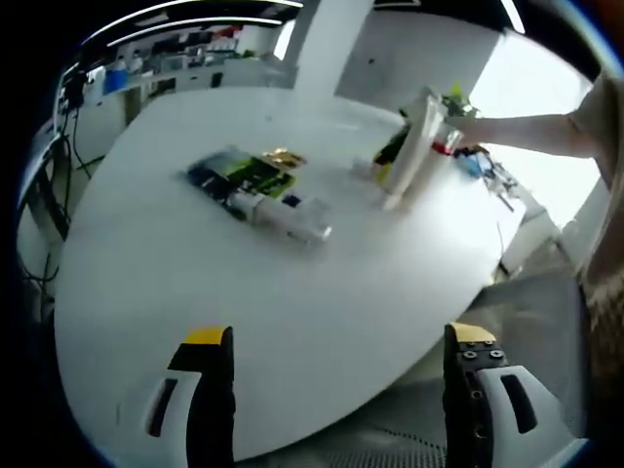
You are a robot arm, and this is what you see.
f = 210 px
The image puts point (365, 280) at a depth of 21.9 cm.
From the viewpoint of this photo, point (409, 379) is 15.4 cm away.
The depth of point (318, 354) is 15.3 cm.
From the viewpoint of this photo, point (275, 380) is 12.8 cm away.
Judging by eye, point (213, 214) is 21.3 cm from the camera.
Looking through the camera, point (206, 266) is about 17.1 cm away.
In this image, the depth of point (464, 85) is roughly 149.5 cm.
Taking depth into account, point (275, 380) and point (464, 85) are 281.2 cm apart.
